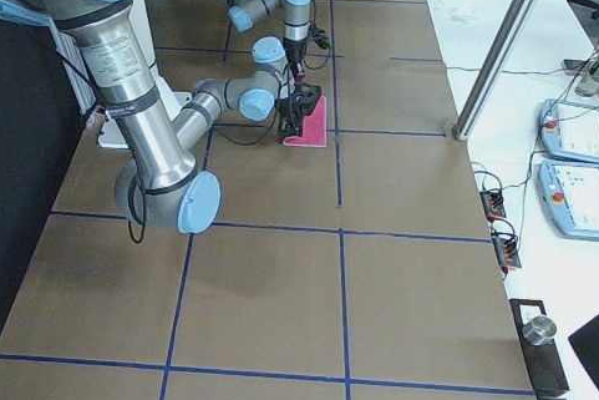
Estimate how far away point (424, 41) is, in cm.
176.5
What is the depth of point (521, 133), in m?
1.616
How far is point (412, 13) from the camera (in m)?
1.872
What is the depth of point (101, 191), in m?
1.316
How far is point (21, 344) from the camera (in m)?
1.055
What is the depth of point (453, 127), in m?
1.447
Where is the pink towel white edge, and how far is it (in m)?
(314, 135), 1.435 m
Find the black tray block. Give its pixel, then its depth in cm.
(543, 364), 106.6 cm
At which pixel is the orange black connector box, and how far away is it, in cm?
(492, 200), 138.1 cm
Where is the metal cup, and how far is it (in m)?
(537, 330), 1.081 m
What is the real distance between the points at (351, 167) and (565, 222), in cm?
64.5
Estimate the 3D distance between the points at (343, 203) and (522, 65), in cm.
115.8
